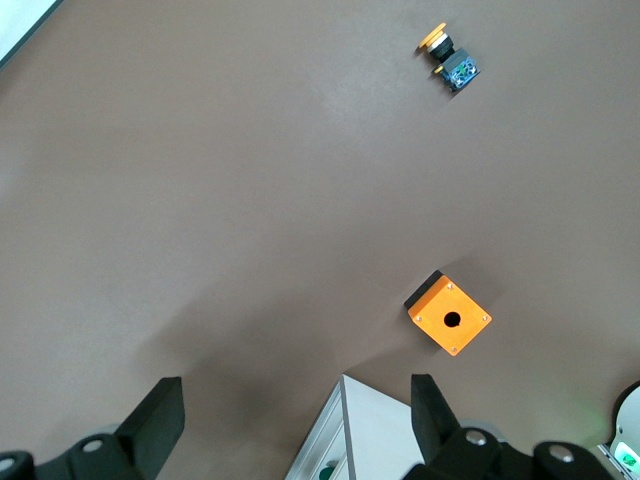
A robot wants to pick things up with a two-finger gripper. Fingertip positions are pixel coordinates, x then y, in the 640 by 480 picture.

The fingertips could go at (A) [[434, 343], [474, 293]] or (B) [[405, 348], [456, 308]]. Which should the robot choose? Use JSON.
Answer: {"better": "A", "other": "finger_hits_object"}

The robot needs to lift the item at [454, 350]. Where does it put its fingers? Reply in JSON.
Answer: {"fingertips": [[420, 332], [467, 286]]}

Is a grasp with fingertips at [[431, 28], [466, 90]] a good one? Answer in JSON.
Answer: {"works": true}

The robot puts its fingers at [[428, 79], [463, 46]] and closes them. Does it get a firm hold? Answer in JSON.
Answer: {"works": true}

